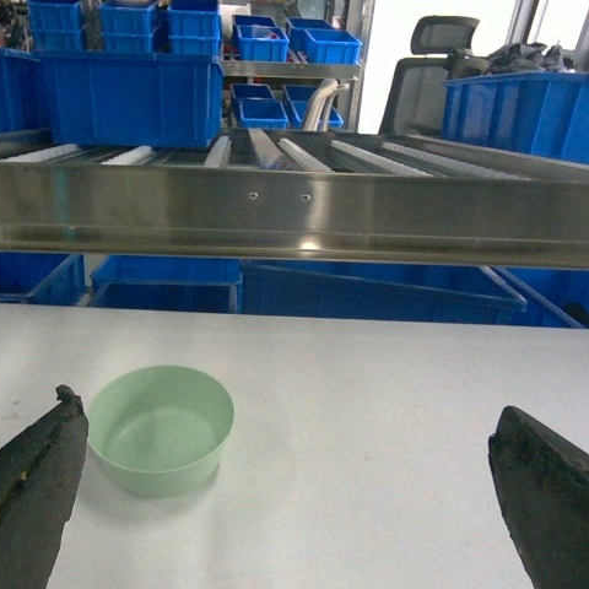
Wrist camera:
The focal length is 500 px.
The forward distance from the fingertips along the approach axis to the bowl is 24.8 cm.
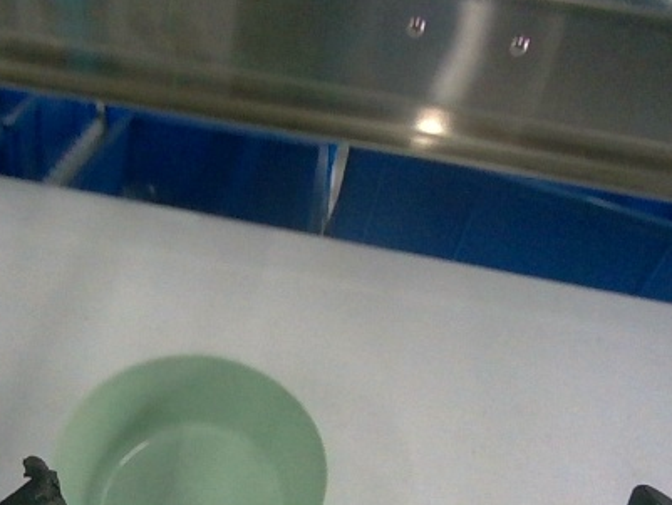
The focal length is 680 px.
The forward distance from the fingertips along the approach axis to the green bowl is 18.6 cm.
